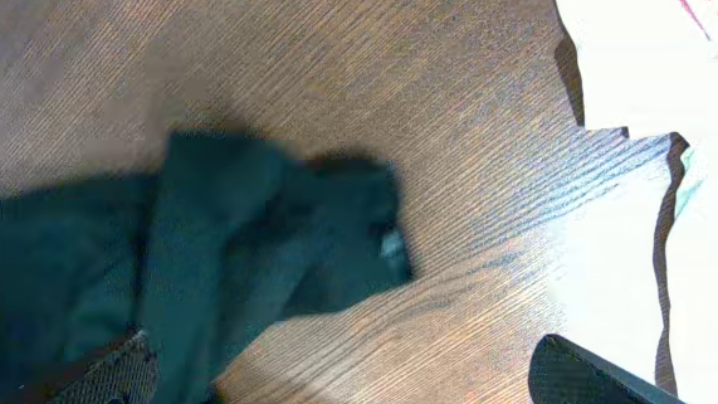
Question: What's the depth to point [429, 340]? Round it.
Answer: 29 centimeters

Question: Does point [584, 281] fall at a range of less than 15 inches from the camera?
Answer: yes

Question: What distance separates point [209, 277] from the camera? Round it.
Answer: 30 centimeters

